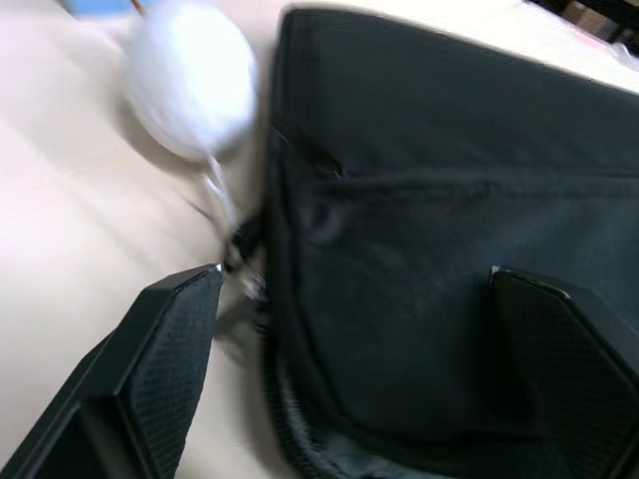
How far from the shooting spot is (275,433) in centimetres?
9.4

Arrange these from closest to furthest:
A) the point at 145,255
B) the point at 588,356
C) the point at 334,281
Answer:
the point at 588,356
the point at 334,281
the point at 145,255

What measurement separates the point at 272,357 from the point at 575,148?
118mm

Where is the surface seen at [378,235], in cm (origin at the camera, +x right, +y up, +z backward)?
(1.6, 0.1, -10.4)

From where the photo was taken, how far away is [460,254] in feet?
0.340

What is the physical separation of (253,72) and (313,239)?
0.332 feet

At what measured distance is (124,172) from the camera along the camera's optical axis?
0.165 m

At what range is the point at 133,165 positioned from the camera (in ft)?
0.551

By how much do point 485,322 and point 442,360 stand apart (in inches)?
0.58

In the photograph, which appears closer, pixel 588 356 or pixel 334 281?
pixel 588 356

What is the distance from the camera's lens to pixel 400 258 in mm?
101

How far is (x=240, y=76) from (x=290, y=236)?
9.3cm

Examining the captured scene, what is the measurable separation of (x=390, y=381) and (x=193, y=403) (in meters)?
0.041

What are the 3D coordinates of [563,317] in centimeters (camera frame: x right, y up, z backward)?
(4.5, -1.4, -7.1)

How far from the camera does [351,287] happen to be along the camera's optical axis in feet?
0.315

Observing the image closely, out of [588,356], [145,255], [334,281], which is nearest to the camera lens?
[588,356]

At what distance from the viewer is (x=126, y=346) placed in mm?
62

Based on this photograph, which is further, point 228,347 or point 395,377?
point 228,347

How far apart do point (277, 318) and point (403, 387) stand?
3.2cm

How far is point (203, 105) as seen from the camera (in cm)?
15.4

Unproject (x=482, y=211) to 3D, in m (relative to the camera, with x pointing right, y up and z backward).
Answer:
(0.047, 0.008, -0.112)

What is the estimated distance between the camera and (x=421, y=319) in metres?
0.094

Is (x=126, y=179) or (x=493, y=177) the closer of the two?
(x=493, y=177)
